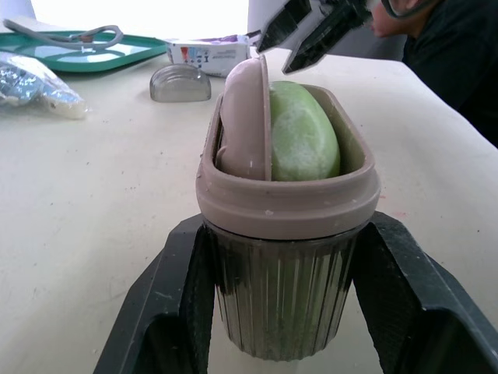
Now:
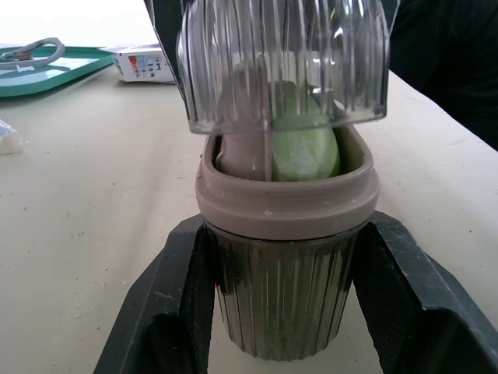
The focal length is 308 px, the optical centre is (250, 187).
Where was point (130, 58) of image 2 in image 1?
[182, 48]
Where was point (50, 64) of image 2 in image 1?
[109, 48]
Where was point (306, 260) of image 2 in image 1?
on the gripper
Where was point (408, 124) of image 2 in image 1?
[434, 135]
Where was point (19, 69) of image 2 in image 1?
[82, 50]
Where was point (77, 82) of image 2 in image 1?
[132, 66]
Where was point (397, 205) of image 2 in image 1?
[411, 200]
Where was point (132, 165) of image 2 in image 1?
[178, 140]
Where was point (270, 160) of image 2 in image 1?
moved
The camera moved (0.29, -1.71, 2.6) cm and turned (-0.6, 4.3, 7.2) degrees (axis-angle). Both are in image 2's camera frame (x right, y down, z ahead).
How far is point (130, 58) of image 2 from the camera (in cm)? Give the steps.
In image 1: (182, 48)
Lens distortion: small
Without the rotation = (182, 48) rotated by (0.6, -4.3, -7.2) degrees = (139, 52)
Shift in x = 139 − 130 = 9 px, too small to triangulate
Estimated depth ≈ 37.0 cm
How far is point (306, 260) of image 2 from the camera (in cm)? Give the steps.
In image 1: it moves with the camera, so can't triangulate
Estimated depth ≈ 6.9 cm
